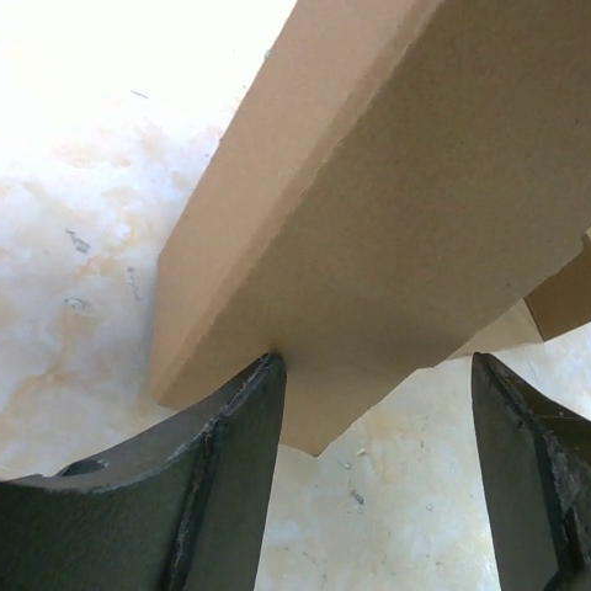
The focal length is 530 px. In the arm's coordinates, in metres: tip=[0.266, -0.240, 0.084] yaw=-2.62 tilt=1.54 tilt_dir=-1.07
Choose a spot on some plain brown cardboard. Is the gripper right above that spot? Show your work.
Plain brown cardboard: at (430, 153)
Going straight down, the gripper lands at: (334, 395)
Offset right in the picture: about -0.027 m (as if seen from straight overhead; perspective puts the point's pixel right of the landing spot)
Offset up in the picture: about 0.009 m
Picture right, in the arm's axes = (cos(yaw), sin(yaw)) = (cos(-2.62), sin(-2.62)) = (-0.867, -0.498)
Picture up, in the arm's axes = (-sin(yaw), cos(yaw)) = (0.498, -0.867)
Move = offset right * picture right + offset up * picture up = -0.027 * (-0.867, -0.498) + 0.009 * (0.498, -0.867) = (0.028, 0.006) m
Goal = tip + move = (0.266, -0.240) + (0.028, 0.006) = (0.294, -0.234) m
Distance to move = sqrt(0.028^2 + 0.006^2) = 0.029 m
Lined up (within 0.02 m)? 0.029 >= 0.02, so no
